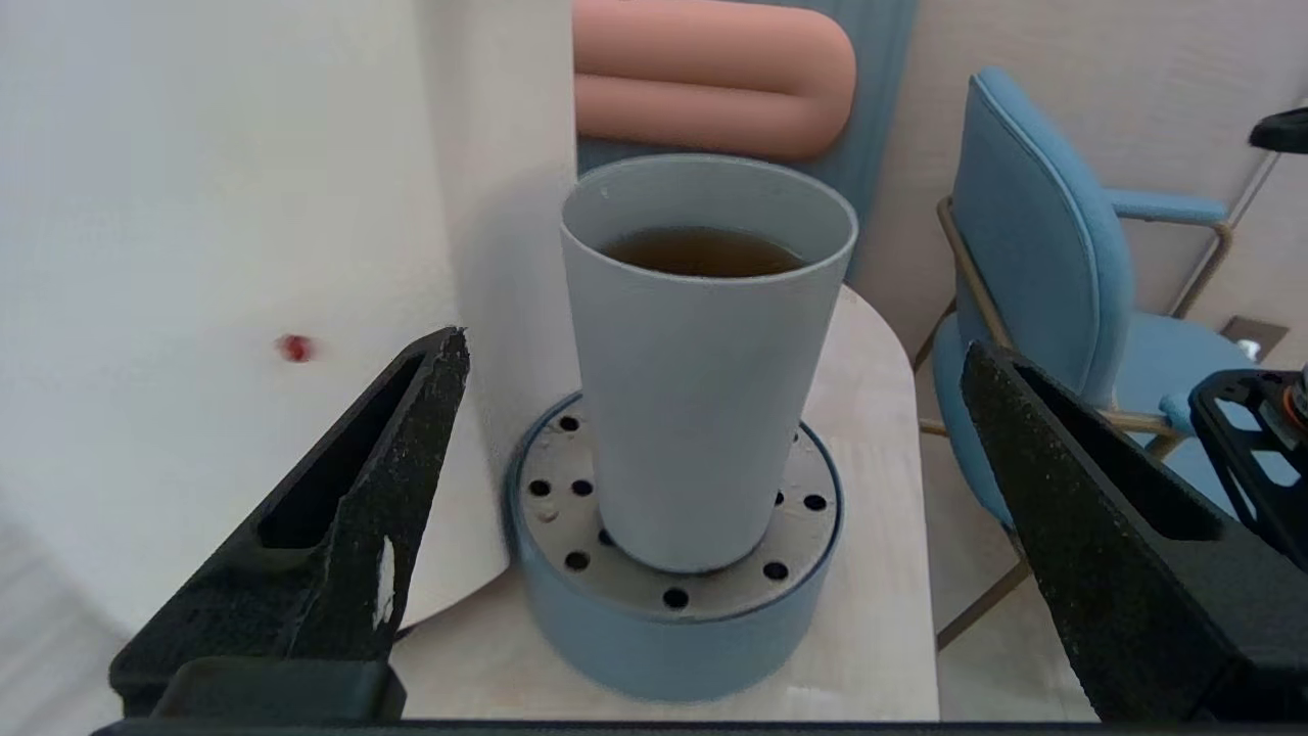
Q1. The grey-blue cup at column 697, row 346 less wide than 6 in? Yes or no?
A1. yes

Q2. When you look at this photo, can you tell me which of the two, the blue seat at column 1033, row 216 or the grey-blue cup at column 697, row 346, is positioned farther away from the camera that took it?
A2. blue seat

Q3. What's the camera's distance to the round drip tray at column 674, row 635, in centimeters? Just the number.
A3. 23.3

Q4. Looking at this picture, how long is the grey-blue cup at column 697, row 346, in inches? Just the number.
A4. 5.3

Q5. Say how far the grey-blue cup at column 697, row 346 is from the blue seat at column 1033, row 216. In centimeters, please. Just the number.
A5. 62.7

